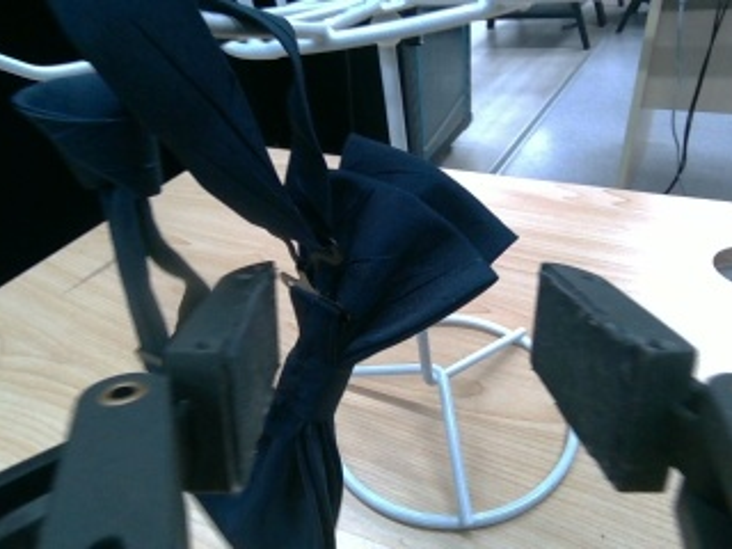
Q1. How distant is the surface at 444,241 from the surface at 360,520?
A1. The distance is about 6.6 in.

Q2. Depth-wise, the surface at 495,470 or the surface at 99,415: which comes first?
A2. The surface at 99,415, by the look of it.

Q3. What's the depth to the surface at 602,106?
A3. Its depth is about 83.9 in.

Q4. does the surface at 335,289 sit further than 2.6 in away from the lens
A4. yes

